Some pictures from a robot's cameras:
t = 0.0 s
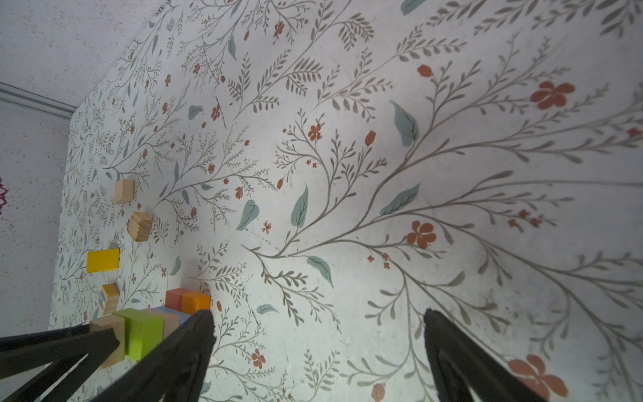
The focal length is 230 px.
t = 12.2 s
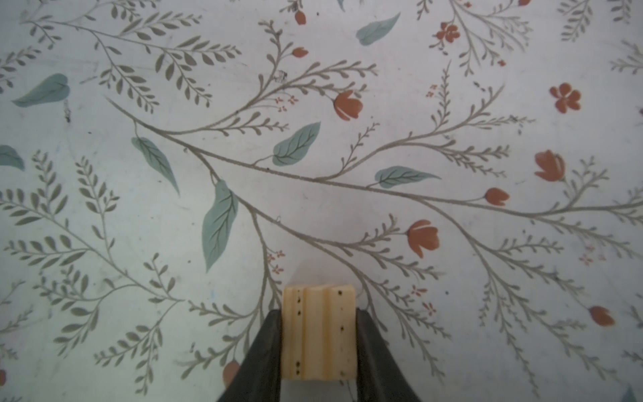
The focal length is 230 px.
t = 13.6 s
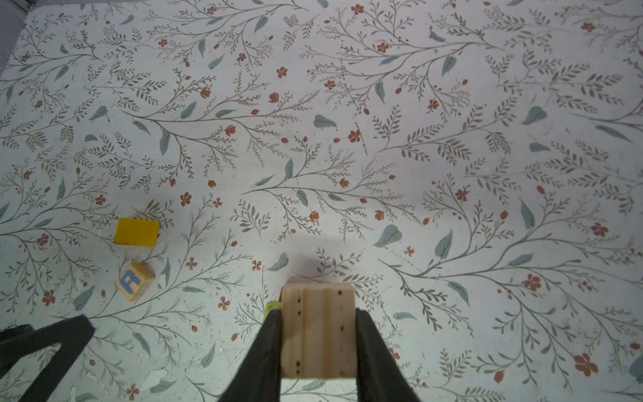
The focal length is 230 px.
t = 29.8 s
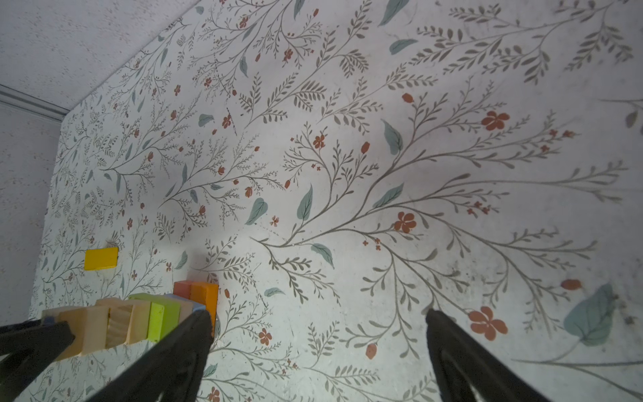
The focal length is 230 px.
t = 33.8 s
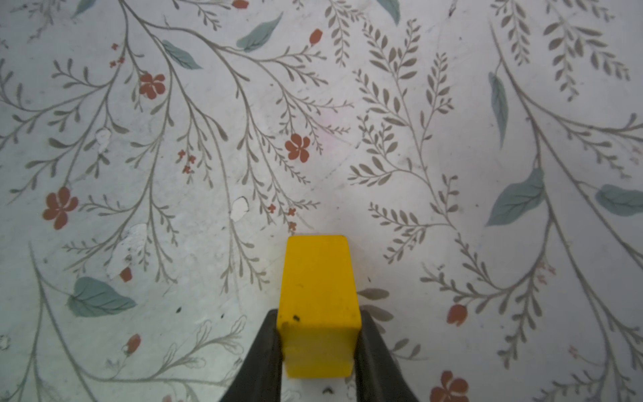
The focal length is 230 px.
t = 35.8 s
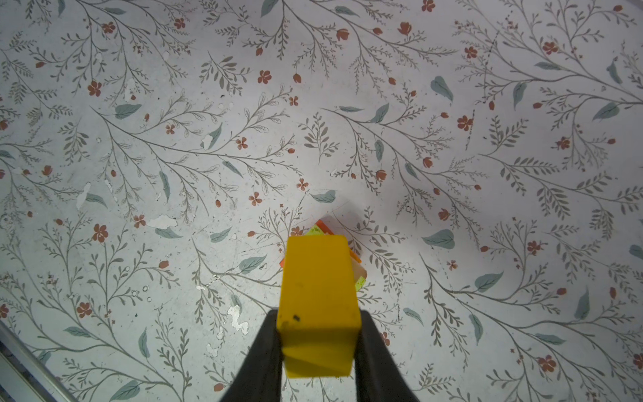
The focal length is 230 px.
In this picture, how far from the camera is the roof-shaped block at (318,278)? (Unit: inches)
3.5in.
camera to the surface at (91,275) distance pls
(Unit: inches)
9.7in.
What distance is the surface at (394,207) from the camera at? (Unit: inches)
9.7in.
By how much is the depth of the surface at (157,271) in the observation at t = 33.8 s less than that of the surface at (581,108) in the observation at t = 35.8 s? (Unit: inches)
5.5in.
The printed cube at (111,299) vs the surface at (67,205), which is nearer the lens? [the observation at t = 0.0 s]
The printed cube at (111,299).
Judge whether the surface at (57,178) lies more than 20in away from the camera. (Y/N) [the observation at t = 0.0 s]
Y.
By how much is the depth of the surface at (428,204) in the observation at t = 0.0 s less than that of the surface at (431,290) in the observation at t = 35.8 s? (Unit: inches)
4.0in.
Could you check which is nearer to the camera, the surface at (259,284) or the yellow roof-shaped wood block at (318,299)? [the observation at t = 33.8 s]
The yellow roof-shaped wood block at (318,299).
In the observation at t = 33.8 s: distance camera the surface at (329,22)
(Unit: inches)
5.2in.
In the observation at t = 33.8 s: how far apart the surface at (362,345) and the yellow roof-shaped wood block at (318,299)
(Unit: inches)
0.8in.
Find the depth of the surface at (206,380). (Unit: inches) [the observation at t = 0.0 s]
8.6in.
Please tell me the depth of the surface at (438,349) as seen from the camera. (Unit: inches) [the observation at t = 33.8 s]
4.0in.
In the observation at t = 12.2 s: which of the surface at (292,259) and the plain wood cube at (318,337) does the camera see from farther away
The surface at (292,259).
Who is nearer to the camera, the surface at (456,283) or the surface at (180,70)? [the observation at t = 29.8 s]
The surface at (456,283).
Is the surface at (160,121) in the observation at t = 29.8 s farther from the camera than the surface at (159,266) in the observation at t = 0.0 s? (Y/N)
Y.
